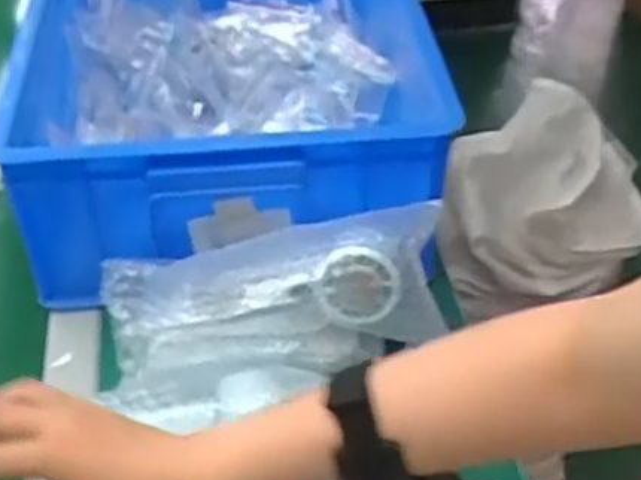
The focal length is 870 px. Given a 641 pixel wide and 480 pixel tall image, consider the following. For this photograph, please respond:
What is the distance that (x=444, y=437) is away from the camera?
41.7 centimetres

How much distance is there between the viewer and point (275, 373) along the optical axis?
1.913 ft

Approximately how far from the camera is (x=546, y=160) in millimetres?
1379

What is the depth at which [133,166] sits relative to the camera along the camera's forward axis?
0.61 m

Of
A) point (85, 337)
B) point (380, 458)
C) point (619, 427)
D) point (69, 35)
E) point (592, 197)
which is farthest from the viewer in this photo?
point (592, 197)

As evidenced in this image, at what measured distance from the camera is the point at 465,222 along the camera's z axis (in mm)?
1252

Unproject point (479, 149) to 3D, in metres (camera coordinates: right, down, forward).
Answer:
(0.232, -0.132, 1.324)

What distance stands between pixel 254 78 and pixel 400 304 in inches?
14.58

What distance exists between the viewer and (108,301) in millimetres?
664

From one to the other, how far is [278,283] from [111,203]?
0.15 m

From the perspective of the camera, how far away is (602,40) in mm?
2632

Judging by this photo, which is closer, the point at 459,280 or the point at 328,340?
the point at 328,340

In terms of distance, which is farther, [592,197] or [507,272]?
[592,197]

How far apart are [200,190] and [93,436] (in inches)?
9.88

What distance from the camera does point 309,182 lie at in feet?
2.10

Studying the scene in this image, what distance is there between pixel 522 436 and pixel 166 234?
355mm

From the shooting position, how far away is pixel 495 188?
1.35 metres

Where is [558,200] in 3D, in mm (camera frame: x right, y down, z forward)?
(370, -61, 1414)

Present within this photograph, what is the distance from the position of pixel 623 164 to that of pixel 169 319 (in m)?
1.06

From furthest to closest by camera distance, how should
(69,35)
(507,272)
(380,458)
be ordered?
(507,272), (69,35), (380,458)

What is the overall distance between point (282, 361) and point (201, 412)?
0.225 ft

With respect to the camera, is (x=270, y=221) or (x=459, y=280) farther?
(x=459, y=280)

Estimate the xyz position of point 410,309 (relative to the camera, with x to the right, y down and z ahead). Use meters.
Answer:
(0.060, 0.047, 0.596)
